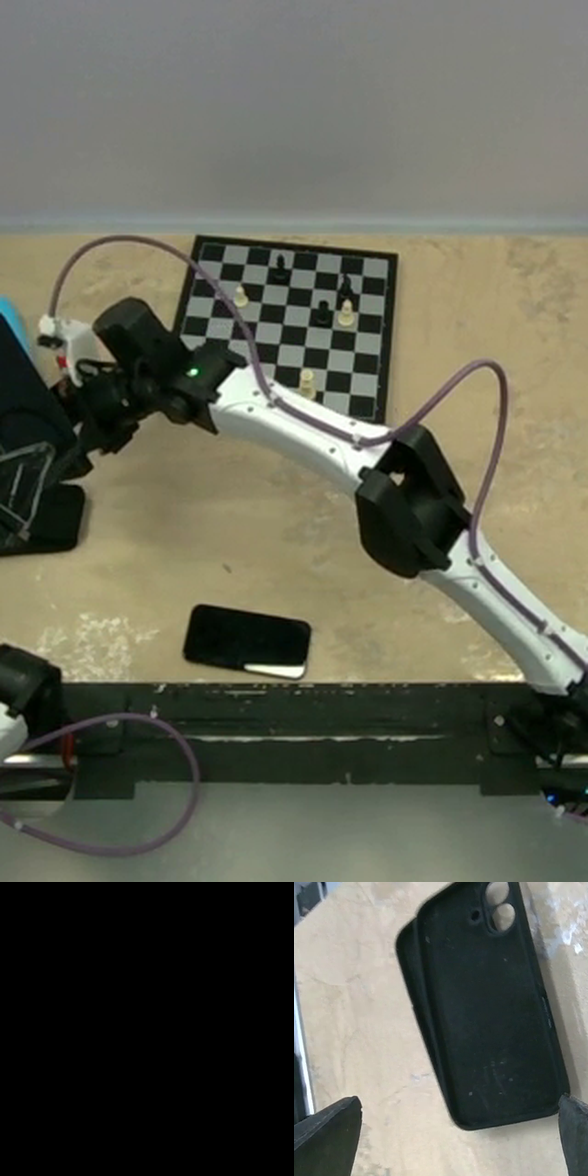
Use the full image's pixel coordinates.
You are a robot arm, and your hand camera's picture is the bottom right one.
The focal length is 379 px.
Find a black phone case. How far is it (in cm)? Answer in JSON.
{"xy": [491, 1001], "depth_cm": 23.2}
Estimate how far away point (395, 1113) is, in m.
0.290
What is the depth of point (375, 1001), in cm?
30.8
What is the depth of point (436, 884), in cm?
27.3
